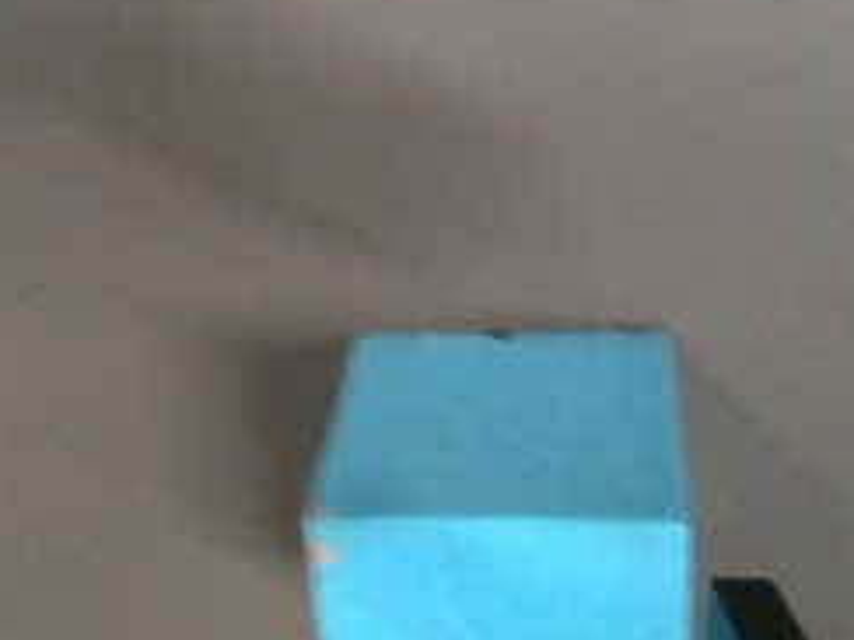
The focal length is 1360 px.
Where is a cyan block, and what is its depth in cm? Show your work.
Location: (505, 568)
Endpoints: (310, 570), (695, 563)
Apparent span = sqrt((695 - 310)^2 + (570 - 563)^2) = 385 px
Physical span: about 5.9 cm
Distance = focal length * physical span / apparent span = 1360 * 5.9 / 385 = 20.8 cm
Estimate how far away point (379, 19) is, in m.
0.244
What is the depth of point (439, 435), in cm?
22.9
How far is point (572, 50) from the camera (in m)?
0.241
